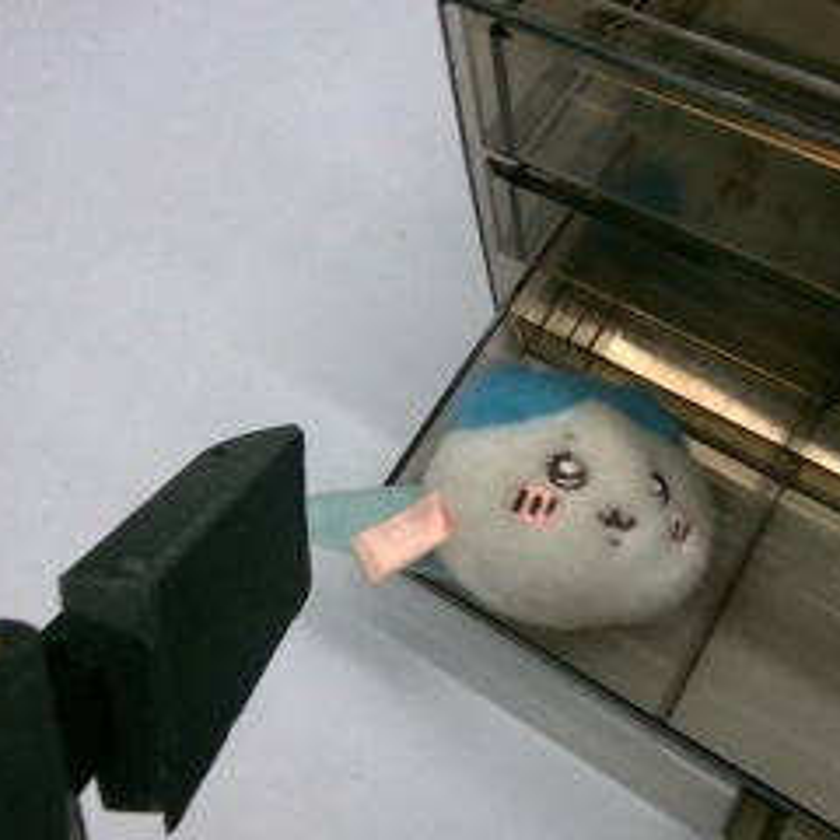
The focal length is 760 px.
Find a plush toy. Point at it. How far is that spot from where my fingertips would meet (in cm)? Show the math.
Where the fingertips would meet: at (590, 463), depth ≈ 11.2 cm
Plush toy: at (561, 509), depth ≈ 14.2 cm
Forward = object depth − fingertip depth = 14.2 − 11.2 = 3.0 cm
Right of the fingertips ≈ -0.3 cm
Down from the fingertips ≈ 1.0 cm
Total distance = √(forward² + right² + down²) = √(3.0² + (-0.3)² + 1.0²) = 3.2 cm
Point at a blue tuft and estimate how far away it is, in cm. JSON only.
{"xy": [512, 393], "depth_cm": 15.5}
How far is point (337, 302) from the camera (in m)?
0.216
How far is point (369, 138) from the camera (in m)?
0.240
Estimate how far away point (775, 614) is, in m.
0.171
